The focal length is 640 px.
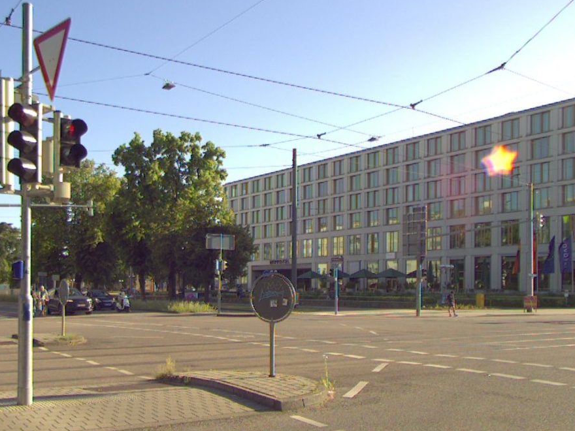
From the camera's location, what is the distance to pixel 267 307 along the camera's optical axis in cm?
902

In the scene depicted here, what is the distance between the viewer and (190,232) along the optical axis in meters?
54.9

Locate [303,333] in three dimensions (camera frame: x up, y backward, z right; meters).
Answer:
(-3.18, -18.07, 0.41)

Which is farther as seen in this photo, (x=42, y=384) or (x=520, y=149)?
(x=520, y=149)

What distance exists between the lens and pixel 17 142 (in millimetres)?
6462

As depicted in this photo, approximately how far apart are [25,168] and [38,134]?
1054 mm

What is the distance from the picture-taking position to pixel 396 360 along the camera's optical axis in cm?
1172

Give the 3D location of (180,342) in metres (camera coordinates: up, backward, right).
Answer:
(-2.85, -14.71, -2.52)

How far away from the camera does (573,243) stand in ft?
260

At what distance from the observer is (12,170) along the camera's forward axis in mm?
6536

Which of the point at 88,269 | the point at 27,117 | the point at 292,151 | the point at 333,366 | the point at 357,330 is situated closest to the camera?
the point at 27,117

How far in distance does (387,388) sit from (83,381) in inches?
158

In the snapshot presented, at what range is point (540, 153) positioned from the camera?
273 ft

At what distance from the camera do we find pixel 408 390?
27.9ft

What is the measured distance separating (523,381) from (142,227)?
191 ft

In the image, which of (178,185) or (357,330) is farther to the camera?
(178,185)

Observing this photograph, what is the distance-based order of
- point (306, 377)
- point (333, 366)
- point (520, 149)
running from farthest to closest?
point (520, 149) → point (333, 366) → point (306, 377)

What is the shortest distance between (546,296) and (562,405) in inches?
2465

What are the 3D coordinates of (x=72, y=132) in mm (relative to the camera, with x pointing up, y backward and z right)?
(922, -7177, -2462)

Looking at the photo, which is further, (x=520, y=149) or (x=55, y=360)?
(x=520, y=149)

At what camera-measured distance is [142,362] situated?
1092 centimetres

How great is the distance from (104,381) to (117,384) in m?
0.50

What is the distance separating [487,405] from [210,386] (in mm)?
3269
